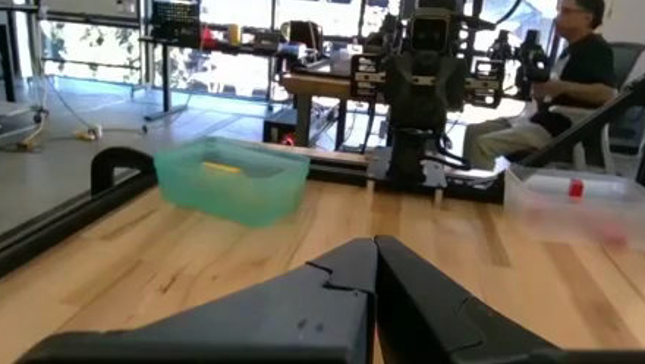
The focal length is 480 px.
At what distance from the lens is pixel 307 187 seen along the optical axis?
747 millimetres

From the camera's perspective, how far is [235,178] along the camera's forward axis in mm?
576

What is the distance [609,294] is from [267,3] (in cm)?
397.8

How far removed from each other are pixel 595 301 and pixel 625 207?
184mm

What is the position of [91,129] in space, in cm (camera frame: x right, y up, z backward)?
(-180.1, 40.6, -370.4)

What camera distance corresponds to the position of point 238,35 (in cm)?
372.3

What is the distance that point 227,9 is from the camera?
13.428 feet

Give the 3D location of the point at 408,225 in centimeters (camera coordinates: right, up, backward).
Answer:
(11.4, -5.7, -63.3)

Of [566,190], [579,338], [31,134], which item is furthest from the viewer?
[31,134]

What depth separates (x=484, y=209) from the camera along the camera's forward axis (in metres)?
0.717

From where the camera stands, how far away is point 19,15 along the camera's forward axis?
13.234ft

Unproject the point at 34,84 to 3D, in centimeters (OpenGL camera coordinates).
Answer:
(-264.6, 89.5, -434.4)

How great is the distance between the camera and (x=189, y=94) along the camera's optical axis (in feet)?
14.778

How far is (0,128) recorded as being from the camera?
11.741ft

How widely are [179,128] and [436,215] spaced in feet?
11.529

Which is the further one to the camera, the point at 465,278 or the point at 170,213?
the point at 170,213

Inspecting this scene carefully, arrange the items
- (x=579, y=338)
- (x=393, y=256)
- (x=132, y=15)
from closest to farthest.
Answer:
1. (x=393, y=256)
2. (x=579, y=338)
3. (x=132, y=15)

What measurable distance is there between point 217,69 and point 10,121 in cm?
171.2

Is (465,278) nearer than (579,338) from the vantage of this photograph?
No

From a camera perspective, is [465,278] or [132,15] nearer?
[465,278]

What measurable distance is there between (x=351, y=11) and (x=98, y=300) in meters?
3.865

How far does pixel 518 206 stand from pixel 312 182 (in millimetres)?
308

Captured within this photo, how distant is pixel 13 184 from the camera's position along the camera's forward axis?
278.8 cm
